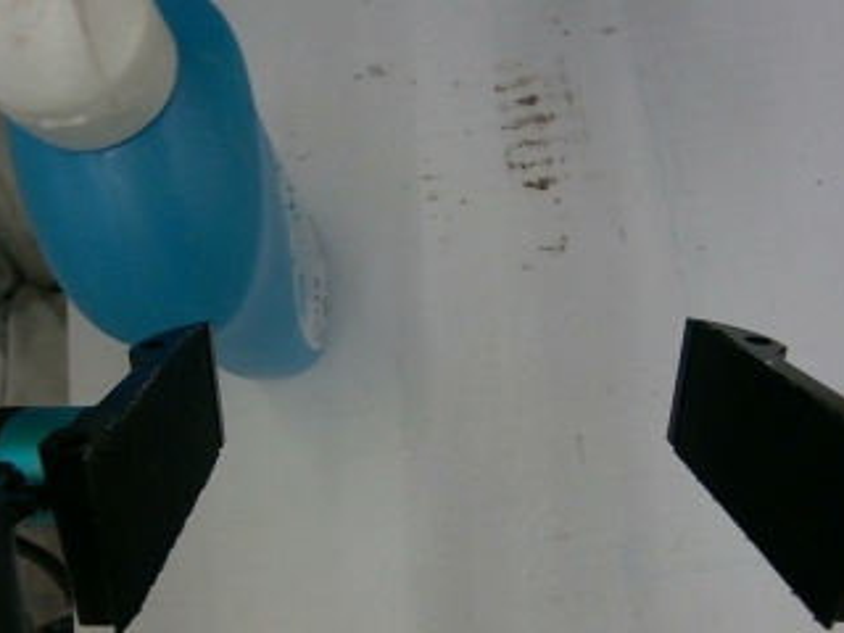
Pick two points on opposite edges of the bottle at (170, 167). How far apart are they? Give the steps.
Physical span ≈ 5.2 cm
Edge pixels: (35, 229), (261, 127)
Span in the image = √((261 - 35)² + (229 - 127)²) = 248 px
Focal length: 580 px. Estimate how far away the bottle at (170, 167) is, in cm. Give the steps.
Distance = focal length × physical span / span in the image = 580 × 5.2 / 248 = 12.2 cm
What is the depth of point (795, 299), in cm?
27.8
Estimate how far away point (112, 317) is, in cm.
12.5
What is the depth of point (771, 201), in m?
0.286
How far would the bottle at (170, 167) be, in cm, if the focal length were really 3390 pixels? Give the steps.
Distance = focal length × physical span / span in the image = 3390 × 5.2 / 248 = 71.1 cm
